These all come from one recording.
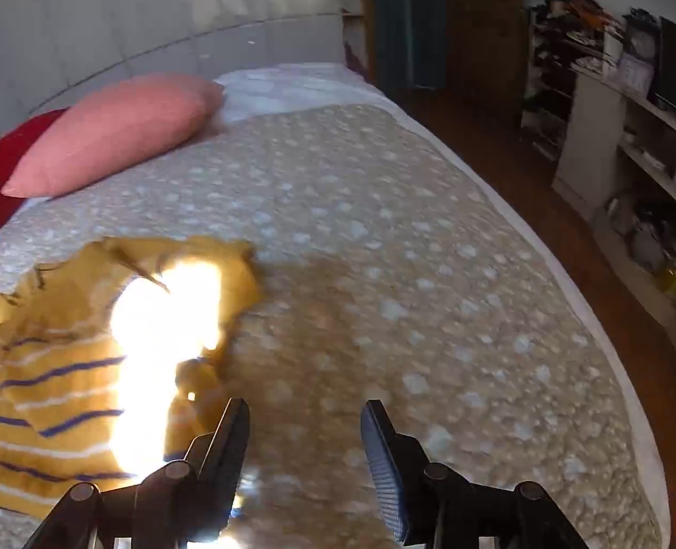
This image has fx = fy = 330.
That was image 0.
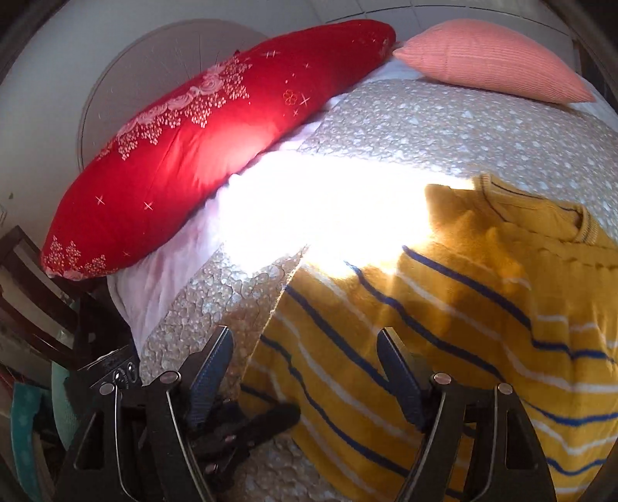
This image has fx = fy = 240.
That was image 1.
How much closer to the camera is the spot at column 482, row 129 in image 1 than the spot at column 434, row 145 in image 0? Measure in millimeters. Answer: 207 millimeters.
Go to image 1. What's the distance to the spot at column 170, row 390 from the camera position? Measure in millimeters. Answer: 65 millimeters.
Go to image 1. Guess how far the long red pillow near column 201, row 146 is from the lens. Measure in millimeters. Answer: 326 millimeters.
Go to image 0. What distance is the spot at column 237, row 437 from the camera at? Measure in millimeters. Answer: 89 millimeters.
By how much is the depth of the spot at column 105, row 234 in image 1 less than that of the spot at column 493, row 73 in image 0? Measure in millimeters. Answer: 1662 millimeters.
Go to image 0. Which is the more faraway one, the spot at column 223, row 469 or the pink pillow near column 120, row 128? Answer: The pink pillow near column 120, row 128.
